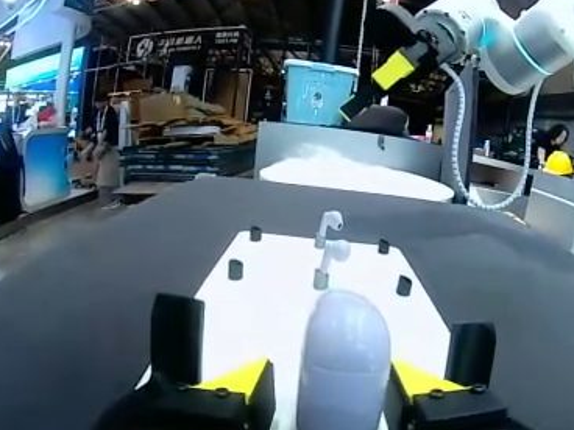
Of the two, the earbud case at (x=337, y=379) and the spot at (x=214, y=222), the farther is the spot at (x=214, y=222).
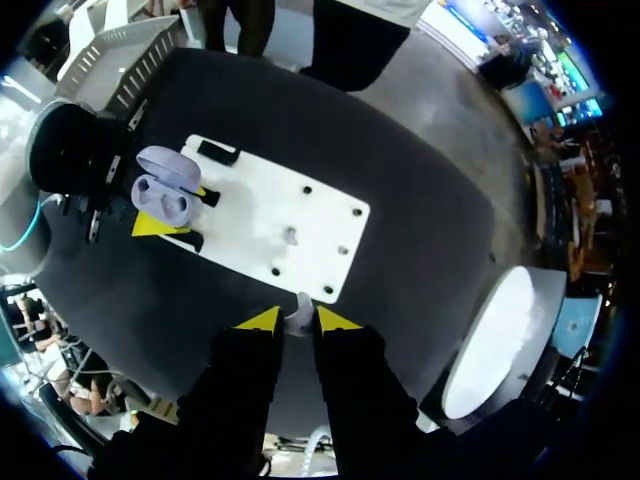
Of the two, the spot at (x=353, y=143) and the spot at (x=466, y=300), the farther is the spot at (x=466, y=300).
